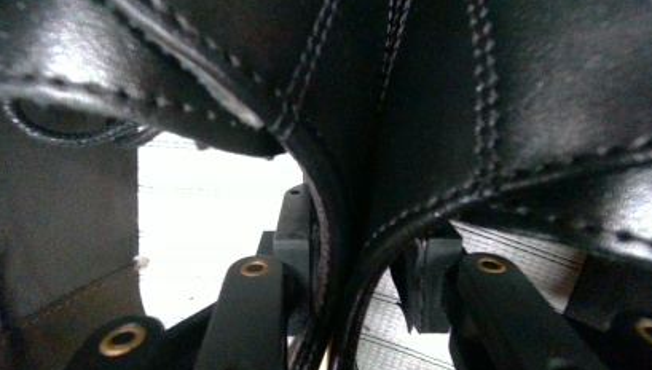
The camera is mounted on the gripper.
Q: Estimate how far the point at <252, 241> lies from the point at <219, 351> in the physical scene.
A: My estimate is 11.2 centimetres.
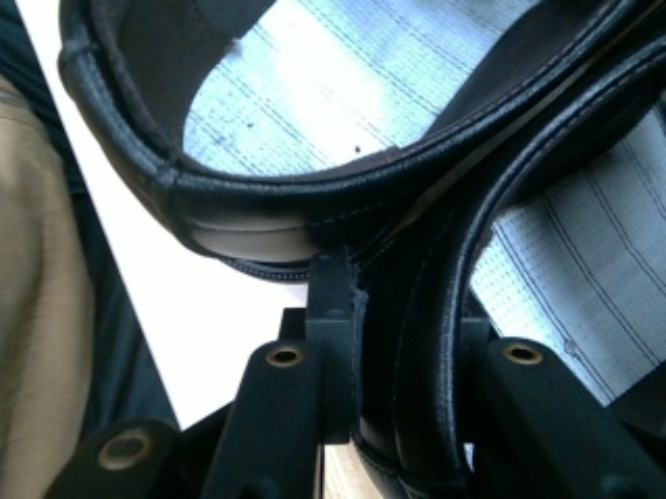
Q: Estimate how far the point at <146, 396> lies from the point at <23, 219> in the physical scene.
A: My estimate is 10.4 centimetres.
